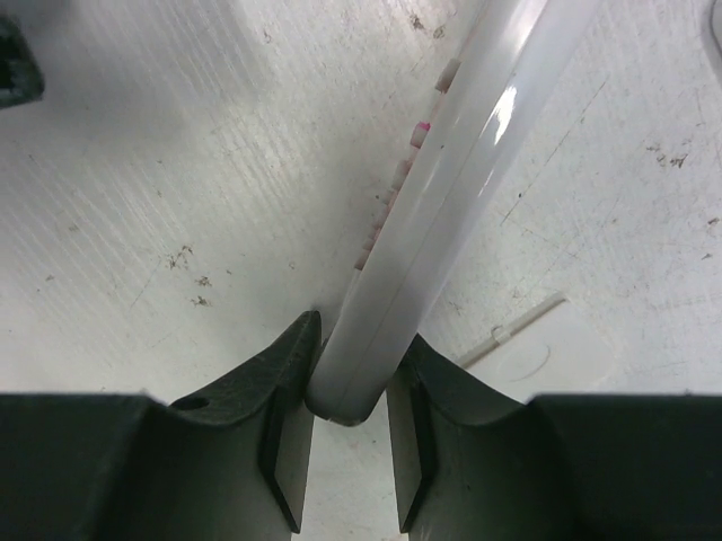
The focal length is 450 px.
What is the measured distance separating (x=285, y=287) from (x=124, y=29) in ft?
0.284

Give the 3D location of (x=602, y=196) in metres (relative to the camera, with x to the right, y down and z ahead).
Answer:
(0.073, -0.022, 0.133)

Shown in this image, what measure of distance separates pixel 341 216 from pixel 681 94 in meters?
0.102

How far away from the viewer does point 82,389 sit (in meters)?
0.165

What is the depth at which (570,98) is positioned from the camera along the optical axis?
12.3 cm

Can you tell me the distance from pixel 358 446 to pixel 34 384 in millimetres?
124

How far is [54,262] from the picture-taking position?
0.481ft

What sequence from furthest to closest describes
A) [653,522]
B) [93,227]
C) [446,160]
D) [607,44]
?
[93,227] → [607,44] → [446,160] → [653,522]

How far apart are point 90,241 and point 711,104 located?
0.625 feet

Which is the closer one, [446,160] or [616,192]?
[446,160]

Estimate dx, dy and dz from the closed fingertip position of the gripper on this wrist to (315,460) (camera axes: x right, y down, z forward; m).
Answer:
(-0.014, 0.056, 0.024)

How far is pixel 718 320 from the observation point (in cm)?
14.6

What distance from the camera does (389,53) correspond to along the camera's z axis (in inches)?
4.75

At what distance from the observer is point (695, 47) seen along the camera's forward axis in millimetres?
118

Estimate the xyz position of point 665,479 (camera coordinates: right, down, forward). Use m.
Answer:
(0.021, 0.014, 0.030)

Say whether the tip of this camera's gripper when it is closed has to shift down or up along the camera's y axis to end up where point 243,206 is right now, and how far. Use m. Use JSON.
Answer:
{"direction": "up", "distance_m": 0.038}

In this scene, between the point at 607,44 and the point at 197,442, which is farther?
the point at 607,44

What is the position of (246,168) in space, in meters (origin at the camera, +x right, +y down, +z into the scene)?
(-0.034, -0.030, 0.133)

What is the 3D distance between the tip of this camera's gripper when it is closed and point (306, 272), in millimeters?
23

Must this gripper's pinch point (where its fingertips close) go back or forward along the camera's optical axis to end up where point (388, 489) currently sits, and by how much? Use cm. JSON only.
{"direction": "forward", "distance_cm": 2.8}

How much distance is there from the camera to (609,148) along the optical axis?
0.418 feet

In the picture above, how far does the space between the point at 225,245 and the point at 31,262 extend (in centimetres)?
6.7

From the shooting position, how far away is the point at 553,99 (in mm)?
123

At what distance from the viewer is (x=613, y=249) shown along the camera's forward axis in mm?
138

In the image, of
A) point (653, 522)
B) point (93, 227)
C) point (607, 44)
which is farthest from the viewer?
point (93, 227)

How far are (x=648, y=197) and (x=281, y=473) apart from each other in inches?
5.05
